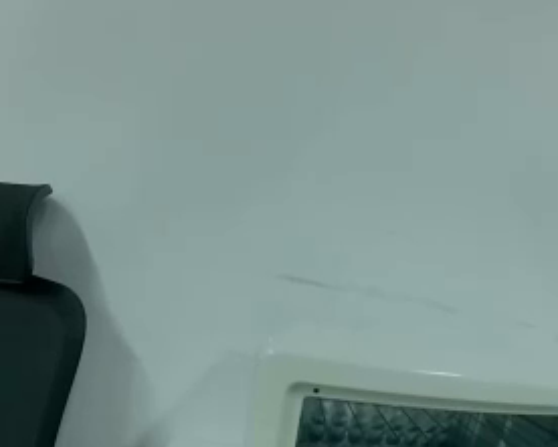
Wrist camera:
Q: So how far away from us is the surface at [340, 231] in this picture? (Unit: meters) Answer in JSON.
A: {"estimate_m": 0.506}
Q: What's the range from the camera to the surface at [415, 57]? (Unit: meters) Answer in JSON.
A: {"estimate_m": 0.566}
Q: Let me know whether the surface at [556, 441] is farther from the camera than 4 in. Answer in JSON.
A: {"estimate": true}
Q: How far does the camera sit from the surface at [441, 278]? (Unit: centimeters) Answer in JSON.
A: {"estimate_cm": 48.4}
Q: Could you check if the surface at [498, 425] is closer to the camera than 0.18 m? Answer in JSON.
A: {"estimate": false}
